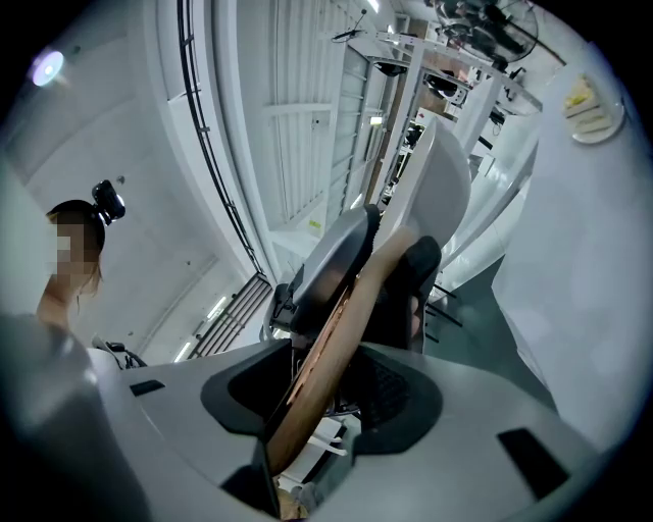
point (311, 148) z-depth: 2.36 metres
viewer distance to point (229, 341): 3.77 metres
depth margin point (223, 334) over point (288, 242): 1.51 metres
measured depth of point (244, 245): 3.54 metres
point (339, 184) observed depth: 1.59 metres
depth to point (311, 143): 2.26 metres
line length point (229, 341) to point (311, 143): 5.18 metres
